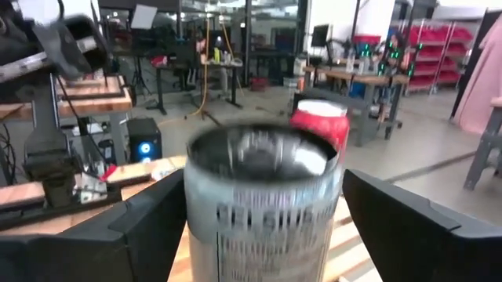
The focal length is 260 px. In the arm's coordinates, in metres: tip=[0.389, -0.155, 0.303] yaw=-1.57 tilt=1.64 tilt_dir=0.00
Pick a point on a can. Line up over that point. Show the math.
Can: at (263, 204)
Where the gripper would land: (274, 181)
Offset right in the image ≈ -0.007 m
Offset up in the image ≈ -0.037 m
Image right, in the arm's axes = (cos(yaw), sin(yaw)) = (cos(-1.57), sin(-1.57)) = (0.001, -1.000)
Image up, in the arm's axes = (-sin(yaw), cos(yaw)) = (1.000, 0.001)
Move = offset right × image right + offset up × image up = -0.007 × (0.001, -1.000) + (-0.037) × (1.000, 0.001) = (-0.037, 0.007) m
New position = tip + move = (0.389, -0.155) + (-0.037, 0.007) = (0.352, -0.148) m
Distance to move = √((-0.037)² + 0.007²) = 0.038 m
Lined up before the move (within 0.02 m)? 0.038 ≥ 0.02, so no
